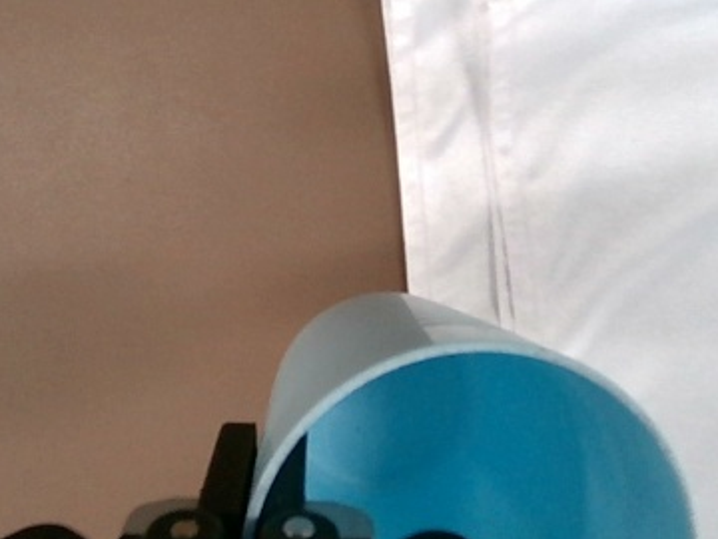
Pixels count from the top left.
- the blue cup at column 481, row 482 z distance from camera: 21 centimeters
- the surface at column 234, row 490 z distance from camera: 14 centimeters
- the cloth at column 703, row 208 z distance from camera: 37 centimeters
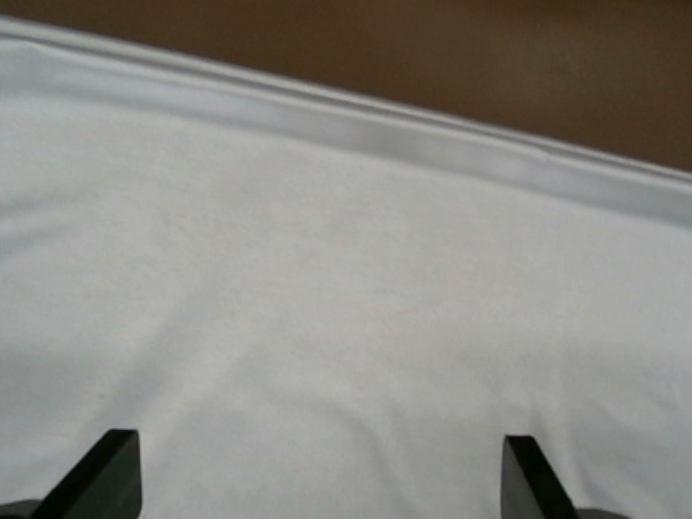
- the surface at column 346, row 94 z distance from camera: 45 centimeters
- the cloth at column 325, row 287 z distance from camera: 44 centimeters
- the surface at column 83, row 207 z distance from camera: 43 centimeters
